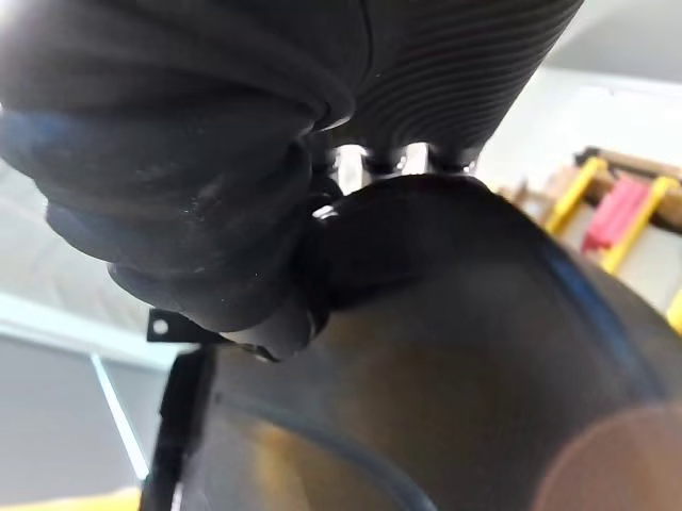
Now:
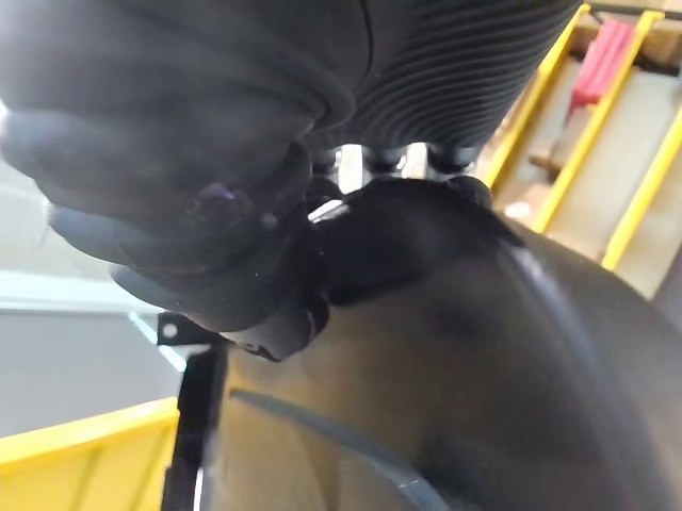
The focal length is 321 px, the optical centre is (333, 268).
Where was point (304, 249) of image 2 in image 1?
on the gripper
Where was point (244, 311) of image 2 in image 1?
on the gripper
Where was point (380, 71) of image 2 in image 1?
on the gripper
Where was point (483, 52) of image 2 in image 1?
on the gripper
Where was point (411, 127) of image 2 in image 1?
on the gripper
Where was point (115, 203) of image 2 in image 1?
on the gripper
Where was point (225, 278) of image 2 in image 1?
on the gripper
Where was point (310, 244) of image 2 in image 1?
on the gripper
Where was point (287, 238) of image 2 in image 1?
on the gripper
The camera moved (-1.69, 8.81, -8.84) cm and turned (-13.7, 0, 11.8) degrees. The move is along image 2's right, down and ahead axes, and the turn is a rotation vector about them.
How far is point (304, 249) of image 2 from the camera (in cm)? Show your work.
Match in image 1: it moves with the camera, so can't triangulate
Depth by eye ≈ 8.2 cm
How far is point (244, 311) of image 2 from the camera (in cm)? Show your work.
Match in image 1: it moves with the camera, so can't triangulate
Depth by eye ≈ 7.3 cm
